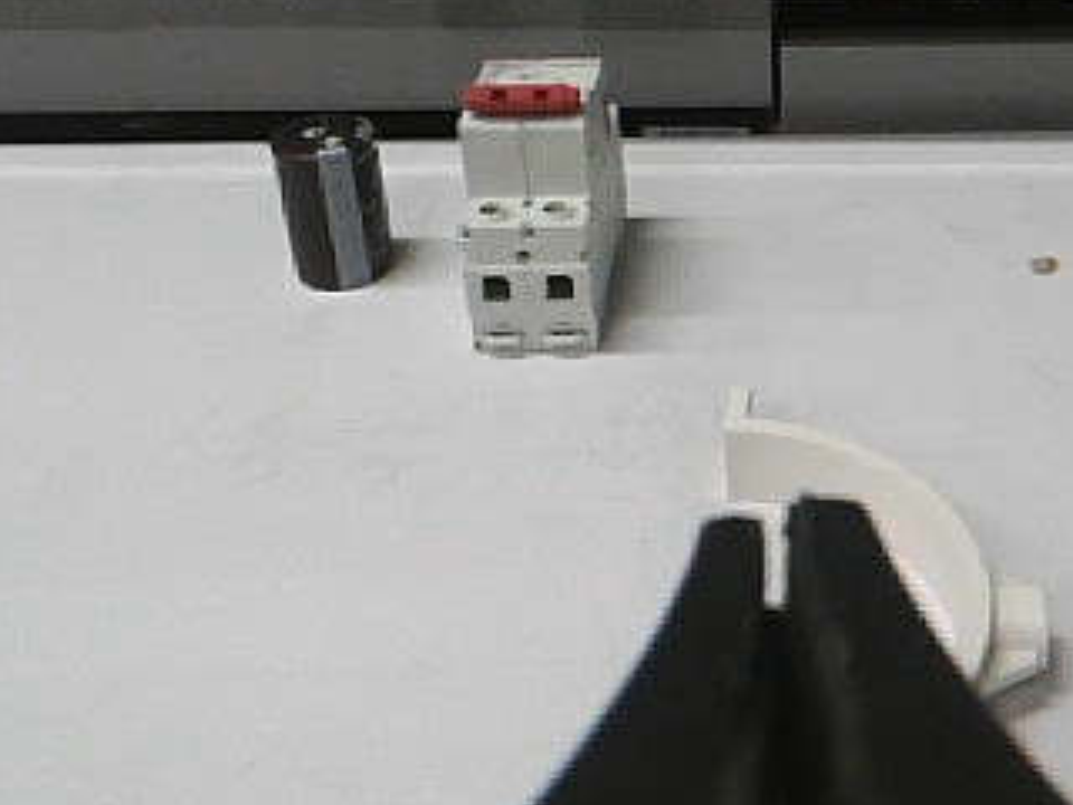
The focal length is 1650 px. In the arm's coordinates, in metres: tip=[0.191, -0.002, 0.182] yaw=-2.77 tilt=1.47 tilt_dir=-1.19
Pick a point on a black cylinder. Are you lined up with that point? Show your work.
Black cylinder: pixel (333, 199)
Where the gripper would land, going straight down: below the image
Error right in the image ≈ -0.147 m
Error up in the image ≈ 0.339 m
Image right, in the arm's axes = (cos(yaw), sin(yaw)) = (cos(-2.77), sin(-2.77)) = (-0.932, -0.363)
Image up, in the arm's axes = (-sin(yaw), cos(yaw)) = (0.363, -0.932)
Move = error right × image right + error up × image up = -0.147 × (-0.932, -0.363) + 0.339 × (0.363, -0.932) = (0.260, -0.263) m
New position = tip + move = (0.191, -0.002) + (0.260, -0.263) = (0.451, -0.265) m
Distance to move = √(0.260² + (-0.263)²) = 0.370 m
Lined up (within 0.02 m)? 0.370 ≥ 0.02, so no
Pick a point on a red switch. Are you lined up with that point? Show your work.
Red switch: pixel (541, 212)
Where the gripper would land, going straight down: below the image
Error right in the image ≈ -0.081 m
Error up in the image ≈ 0.308 m
Image right, in the arm's axes = (cos(yaw), sin(yaw)) = (cos(-2.77), sin(-2.77)) = (-0.932, -0.363)
Image up, in the arm's axes = (-sin(yaw), cos(yaw)) = (0.363, -0.932)
Move = error right × image right + error up × image up = -0.081 × (-0.932, -0.363) + 0.308 × (0.363, -0.932) = (0.187, -0.258) m
New position = tip + move = (0.191, -0.002) + (0.187, -0.258) = (0.378, -0.260) m
Distance to move = √(0.187² + (-0.258)²) = 0.319 m
Lined up (within 0.02 m)? 0.319 ≥ 0.02, so no
